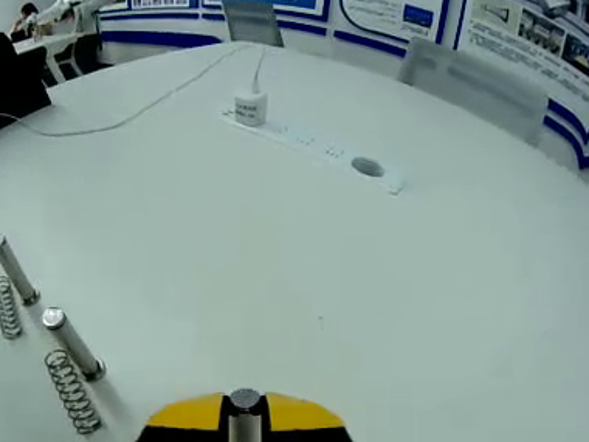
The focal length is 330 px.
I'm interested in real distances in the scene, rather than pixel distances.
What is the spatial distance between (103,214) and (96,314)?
4.18 inches

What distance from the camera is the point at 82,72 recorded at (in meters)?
1.807

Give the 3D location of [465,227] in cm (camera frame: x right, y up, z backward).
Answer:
(18.6, -0.4, -32.0)

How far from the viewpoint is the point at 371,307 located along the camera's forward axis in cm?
22.0

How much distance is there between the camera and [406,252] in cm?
27.2

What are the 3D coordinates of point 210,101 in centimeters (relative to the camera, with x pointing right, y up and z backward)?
(-12.9, 19.1, -48.3)

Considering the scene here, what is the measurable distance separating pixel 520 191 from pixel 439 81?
48.7cm

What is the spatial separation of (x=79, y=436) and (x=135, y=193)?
8.63 inches

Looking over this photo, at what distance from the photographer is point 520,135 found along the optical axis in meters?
0.718

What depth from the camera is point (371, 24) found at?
1.749 meters

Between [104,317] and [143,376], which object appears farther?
[104,317]

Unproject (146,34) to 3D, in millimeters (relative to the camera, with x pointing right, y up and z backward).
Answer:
(-1488, 2029, -2824)

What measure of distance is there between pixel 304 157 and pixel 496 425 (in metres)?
0.324

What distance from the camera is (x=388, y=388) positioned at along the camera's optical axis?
17.3cm

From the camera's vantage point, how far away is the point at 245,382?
0.538 feet

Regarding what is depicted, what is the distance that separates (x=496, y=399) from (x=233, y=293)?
0.665 feet

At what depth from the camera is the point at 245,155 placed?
1.173 ft

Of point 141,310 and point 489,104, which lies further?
point 489,104

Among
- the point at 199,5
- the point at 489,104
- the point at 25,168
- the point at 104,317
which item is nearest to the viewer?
the point at 104,317

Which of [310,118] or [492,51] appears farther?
[492,51]

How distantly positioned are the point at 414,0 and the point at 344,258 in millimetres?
1961

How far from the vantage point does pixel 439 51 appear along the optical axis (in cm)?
74.5

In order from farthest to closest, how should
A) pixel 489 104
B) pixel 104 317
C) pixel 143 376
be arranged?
pixel 489 104, pixel 104 317, pixel 143 376
